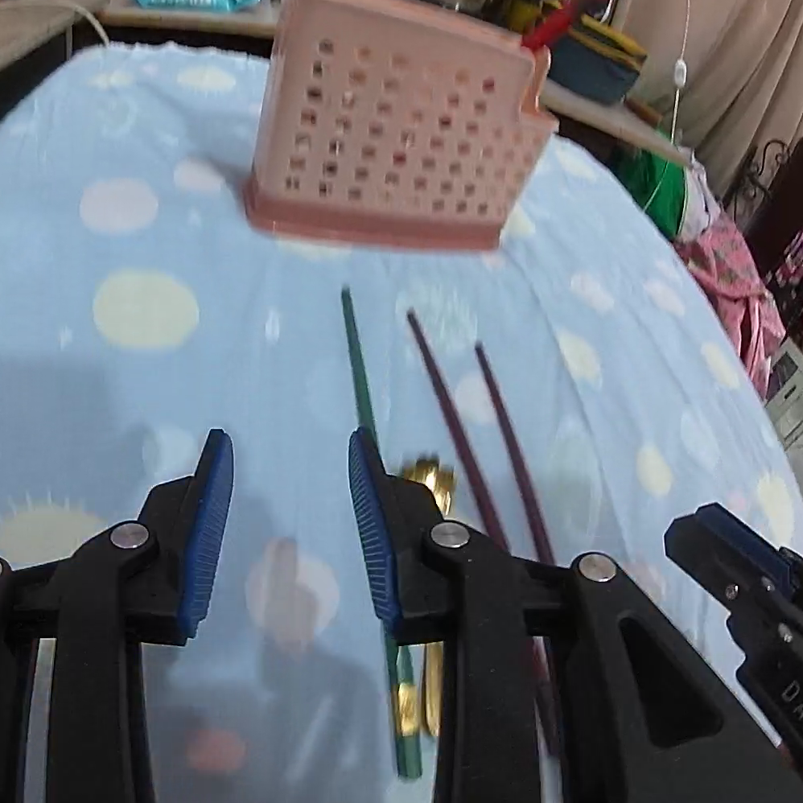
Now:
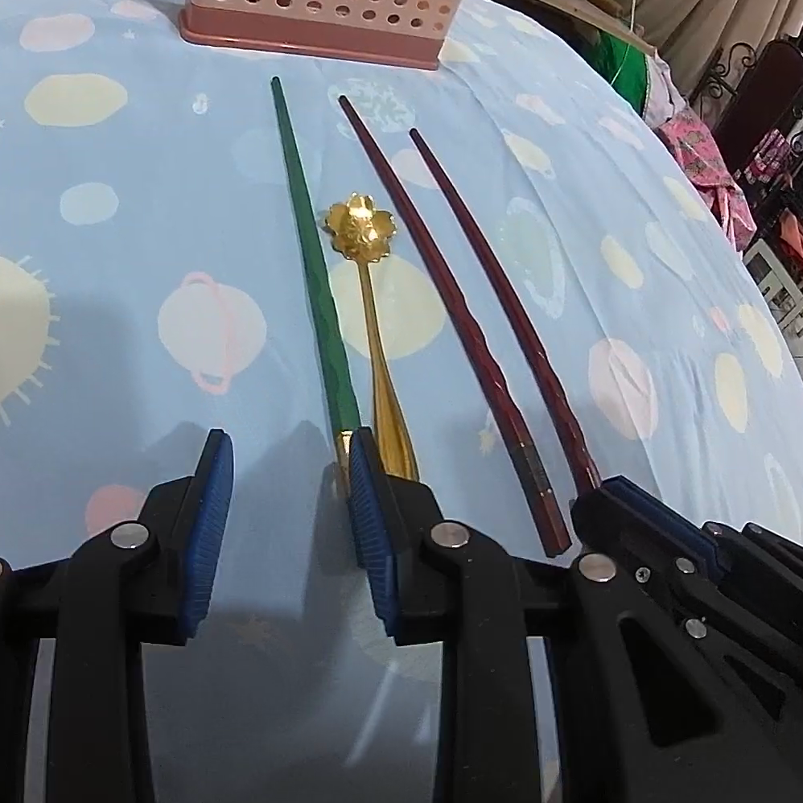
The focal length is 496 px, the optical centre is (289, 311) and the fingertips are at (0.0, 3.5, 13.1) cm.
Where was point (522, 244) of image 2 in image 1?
[566, 474]
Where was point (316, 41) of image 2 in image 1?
[383, 231]
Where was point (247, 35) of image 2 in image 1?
[315, 224]
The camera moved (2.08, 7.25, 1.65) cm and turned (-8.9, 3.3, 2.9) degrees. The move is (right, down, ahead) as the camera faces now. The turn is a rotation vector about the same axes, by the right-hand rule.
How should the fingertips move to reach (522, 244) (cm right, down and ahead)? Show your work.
Match in image 1: (566, 474)
Lens distortion: too large to triangulate
Depth by eye ≈ 21.3 cm
Right of the camera ≈ 11.0 cm
Down from the camera ≈ -3.2 cm
From the fingertips = (right, down, depth) - fingertips = (11.0, -3.2, 21.3) - (0.0, 3.5, 13.1) = (11.0, -6.7, 8.2) cm
Between the fingers? no
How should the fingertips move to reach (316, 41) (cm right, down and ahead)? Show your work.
Match in image 1: (383, 231)
Lens distortion: too large to triangulate
Depth by eye ≈ 28.0 cm
Right of the camera ≈ 1.7 cm
Down from the camera ≈ -17.1 cm
From the fingertips = (right, down, depth) - fingertips = (1.7, -17.1, 28.0) - (0.0, 3.5, 13.1) = (1.7, -20.6, 14.9) cm
Between the fingers? no
